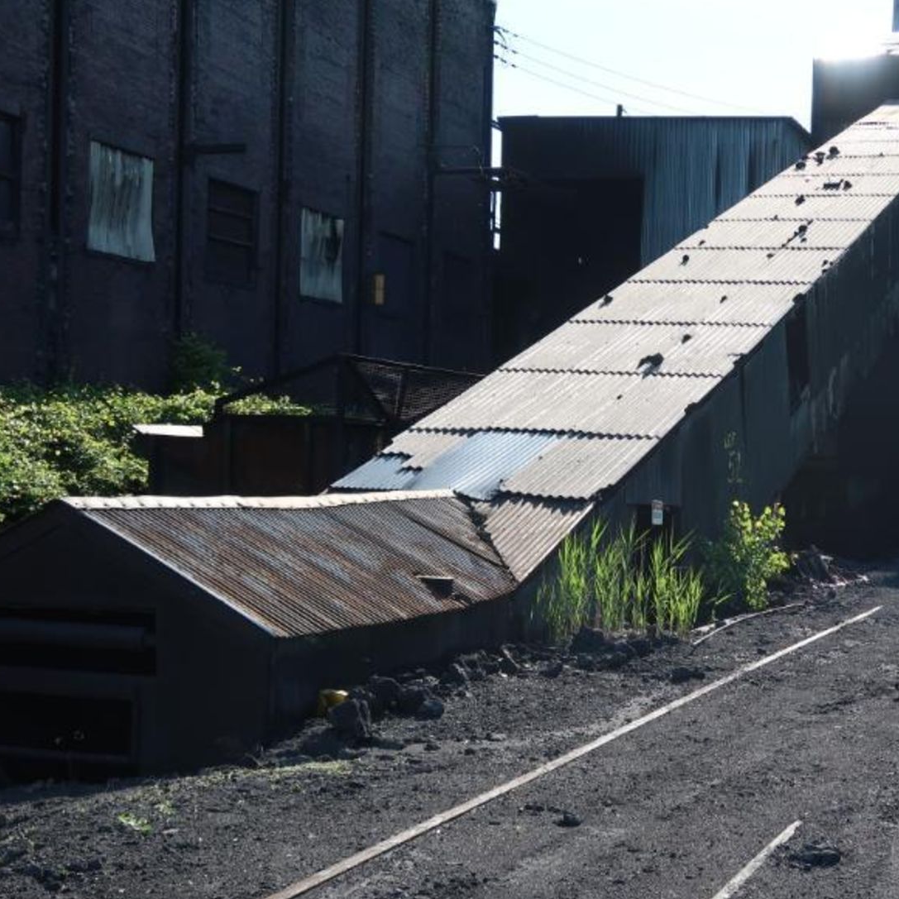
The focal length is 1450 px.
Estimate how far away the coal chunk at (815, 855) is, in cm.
658.6
